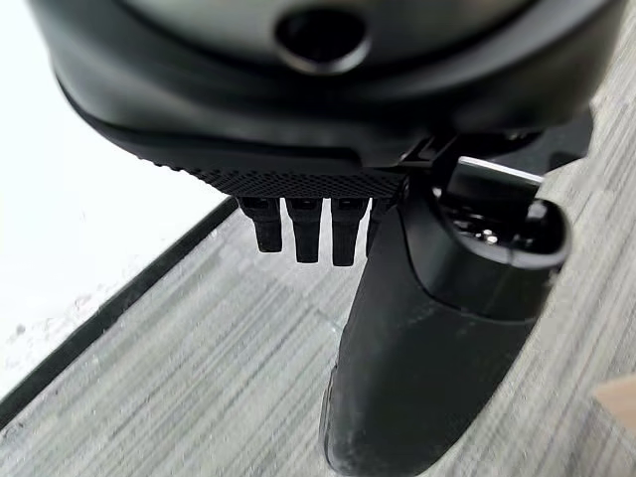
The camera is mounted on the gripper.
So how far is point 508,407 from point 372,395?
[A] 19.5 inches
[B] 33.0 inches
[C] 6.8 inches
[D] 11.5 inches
[A] 19.5 inches
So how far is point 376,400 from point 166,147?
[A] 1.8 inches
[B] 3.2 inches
[B] 3.2 inches
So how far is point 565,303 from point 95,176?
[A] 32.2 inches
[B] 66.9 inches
[A] 32.2 inches
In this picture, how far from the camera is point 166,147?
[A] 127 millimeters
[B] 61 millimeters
[B] 61 millimeters
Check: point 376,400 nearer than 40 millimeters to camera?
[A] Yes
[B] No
[B] No
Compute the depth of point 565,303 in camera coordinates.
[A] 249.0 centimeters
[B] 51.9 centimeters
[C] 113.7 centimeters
[B] 51.9 centimeters
